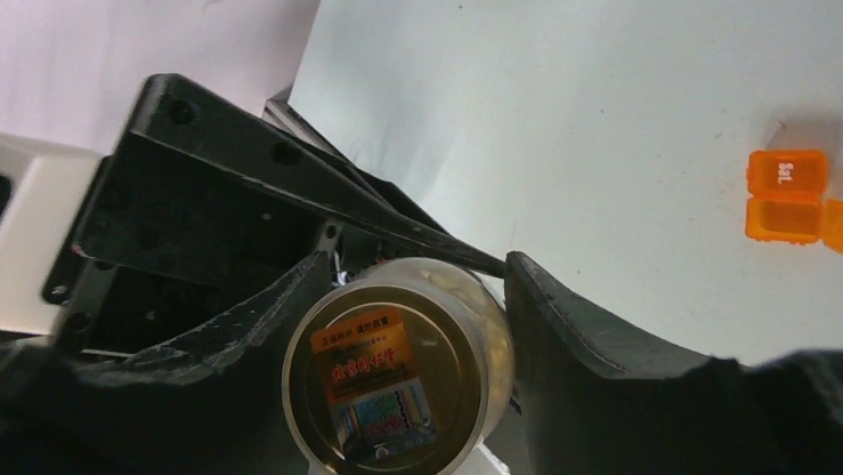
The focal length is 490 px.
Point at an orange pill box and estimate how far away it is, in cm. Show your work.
Position in the image: (785, 171)
Endpoints: (787, 151), (788, 198)
Size in the image = √((788 - 787)² + (198 - 151)²) = 47 px
Actual size ≈ 2.9 cm
Depth = focal length × actual size / size in the image = 490 × 2.9 / 47 = 30.2 cm
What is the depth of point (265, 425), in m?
0.081
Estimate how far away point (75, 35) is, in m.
0.555
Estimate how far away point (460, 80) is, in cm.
50.5
